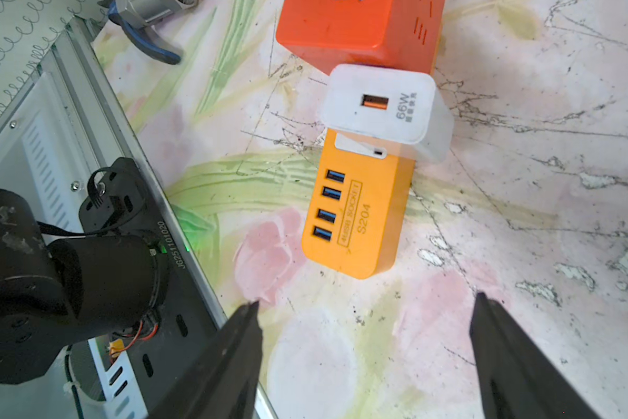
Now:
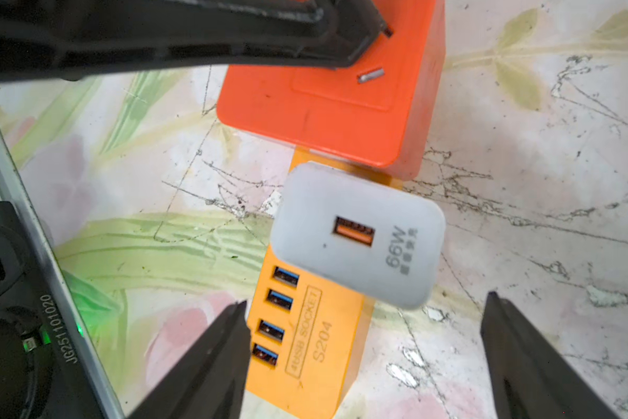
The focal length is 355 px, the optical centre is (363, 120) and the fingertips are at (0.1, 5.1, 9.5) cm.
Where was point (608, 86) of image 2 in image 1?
[593, 12]
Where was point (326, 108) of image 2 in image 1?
[339, 21]
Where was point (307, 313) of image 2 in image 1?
[351, 200]
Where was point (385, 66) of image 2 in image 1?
out of view
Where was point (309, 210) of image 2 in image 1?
[344, 93]
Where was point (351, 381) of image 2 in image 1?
[390, 263]
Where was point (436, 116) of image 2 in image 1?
[448, 53]
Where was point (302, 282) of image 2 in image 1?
[347, 178]
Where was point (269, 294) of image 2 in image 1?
[323, 190]
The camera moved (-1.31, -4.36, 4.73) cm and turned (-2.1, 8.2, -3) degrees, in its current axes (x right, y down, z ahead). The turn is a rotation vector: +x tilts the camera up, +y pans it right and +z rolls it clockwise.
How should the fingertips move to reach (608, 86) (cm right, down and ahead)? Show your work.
Match in image 1: (593, 12)
Lens distortion: small
With the camera's turn undone = (593, 12) rotated by (2.1, -8.2, 3) degrees = (534, 17)
Parallax in x = 534 − 608 = -74 px
Pixels from centre = 534 − 363 = 171 px
Depth = (focal length × move right − pixels from centre × move ahead) / parallax = (355 × (-1.31) − 171 × 4.73) / (-74) = (-465.05 − 808.83) / (-74) = -1273.88 / (-74) = 17.2 cm
Right of the camera ≈ 11.9 cm
Down from the camera ≈ -1.5 cm
From the fingertips = (right, down, depth) − fingertips = (11.9, -1.5, 17.2) − (0.1, 5.1, 9.5) = (11.8, -6.6, 7.7) cm
Would the fingertips close on that exact spot? no
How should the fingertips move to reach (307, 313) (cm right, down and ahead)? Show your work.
Match in image 1: (351, 200)
Lens distortion: small
With the camera's turn undone = (351, 200) rotated by (2.1, -8.2, 3) degrees = (296, 186)
Parallax in y = 186 − 313 = -127 px
Pixels from centre = 186 − 120 = 66 px
Depth = (focal length × move down − pixels from centre × move ahead) / parallax = (355 × (-4.36) − 66 × 4.73) / (-127) = (-1547.8 − 312.18) / (-127) = -1859.98 / (-127) = 14.6 cm
Right of the camera ≈ -2.3 cm
Down from the camera ≈ 7.4 cm
From the fingertips = (right, down, depth) − fingertips = (-2.3, 7.4, 14.6) − (0.1, 5.1, 9.5) = (-2.4, 2.3, 5.1) cm
Would the fingertips close on that exact spot? no
